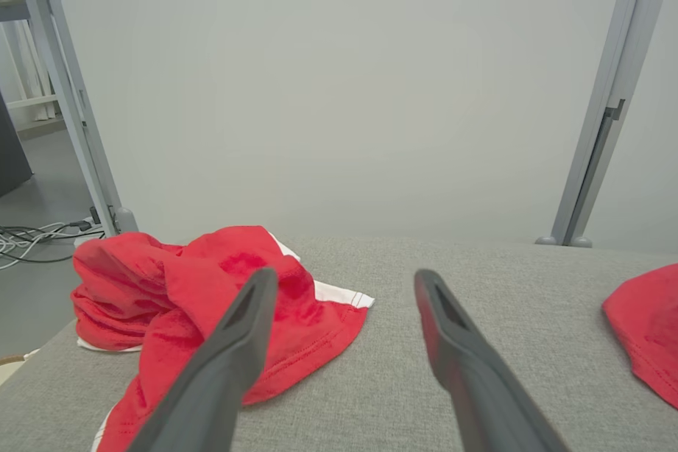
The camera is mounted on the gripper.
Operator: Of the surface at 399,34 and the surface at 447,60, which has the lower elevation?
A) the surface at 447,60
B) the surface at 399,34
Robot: A) the surface at 447,60
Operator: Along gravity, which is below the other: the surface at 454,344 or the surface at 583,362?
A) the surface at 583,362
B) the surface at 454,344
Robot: A) the surface at 583,362
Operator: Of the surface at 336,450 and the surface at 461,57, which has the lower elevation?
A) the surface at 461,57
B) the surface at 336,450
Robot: B) the surface at 336,450
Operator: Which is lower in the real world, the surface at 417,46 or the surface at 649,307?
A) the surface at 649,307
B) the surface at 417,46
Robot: A) the surface at 649,307
